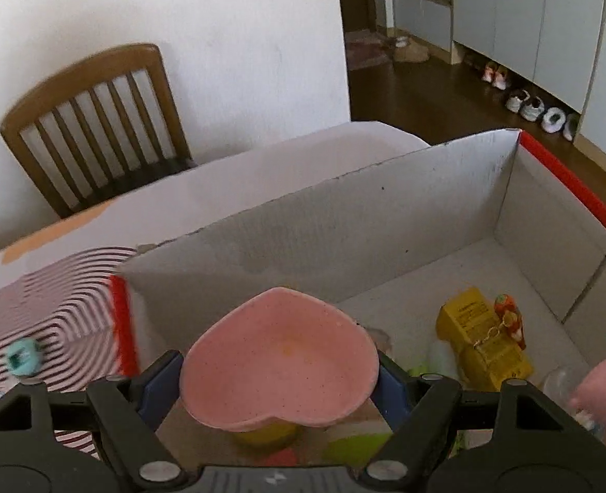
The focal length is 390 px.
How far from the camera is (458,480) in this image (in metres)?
0.053

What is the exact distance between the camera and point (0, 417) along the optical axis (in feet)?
0.208

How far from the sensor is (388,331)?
0.856ft

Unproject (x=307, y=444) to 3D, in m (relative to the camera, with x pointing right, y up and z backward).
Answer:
(0.004, -0.104, -0.185)

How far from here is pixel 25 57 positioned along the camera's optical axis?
0.684 meters

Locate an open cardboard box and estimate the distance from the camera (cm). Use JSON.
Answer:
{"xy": [329, 214], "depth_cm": 22.2}

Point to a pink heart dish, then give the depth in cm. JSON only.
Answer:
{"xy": [278, 364], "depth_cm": 13.6}

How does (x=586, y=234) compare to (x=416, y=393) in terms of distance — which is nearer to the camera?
(x=416, y=393)

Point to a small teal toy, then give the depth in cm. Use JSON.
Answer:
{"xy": [24, 359], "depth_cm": 25.0}

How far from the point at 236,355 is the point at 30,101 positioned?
940 millimetres

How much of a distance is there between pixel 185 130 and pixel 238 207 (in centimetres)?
78.9

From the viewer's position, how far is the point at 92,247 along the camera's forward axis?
0.351m

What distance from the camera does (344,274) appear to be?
261 millimetres

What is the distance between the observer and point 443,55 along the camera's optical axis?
2194mm

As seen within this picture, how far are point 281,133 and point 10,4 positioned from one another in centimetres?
88.7

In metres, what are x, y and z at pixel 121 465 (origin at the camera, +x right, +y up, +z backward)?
(-0.034, -0.042, -0.059)

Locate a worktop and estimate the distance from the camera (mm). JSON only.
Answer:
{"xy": [288, 161], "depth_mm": 400}

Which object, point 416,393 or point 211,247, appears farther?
point 211,247

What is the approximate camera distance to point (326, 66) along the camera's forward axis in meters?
1.087

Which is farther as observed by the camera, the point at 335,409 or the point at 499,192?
the point at 499,192

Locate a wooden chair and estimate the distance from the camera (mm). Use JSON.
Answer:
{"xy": [97, 126], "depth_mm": 896}

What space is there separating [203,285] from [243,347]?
0.084m
